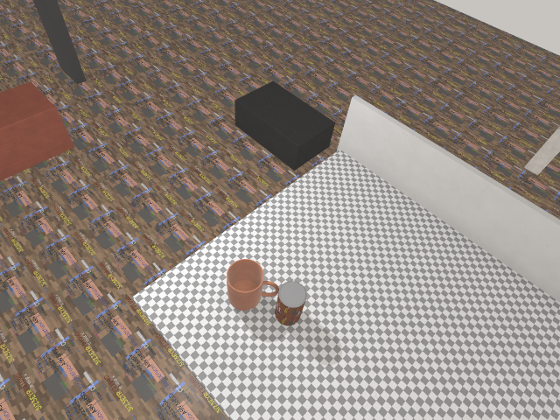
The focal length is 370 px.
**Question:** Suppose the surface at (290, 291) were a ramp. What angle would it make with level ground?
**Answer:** 0 degrees

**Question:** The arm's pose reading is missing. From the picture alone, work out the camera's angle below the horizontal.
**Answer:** 52 degrees

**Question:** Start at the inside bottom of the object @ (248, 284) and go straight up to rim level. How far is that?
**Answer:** 0.11 metres

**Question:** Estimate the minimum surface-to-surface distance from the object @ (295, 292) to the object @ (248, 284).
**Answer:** 0.01 metres

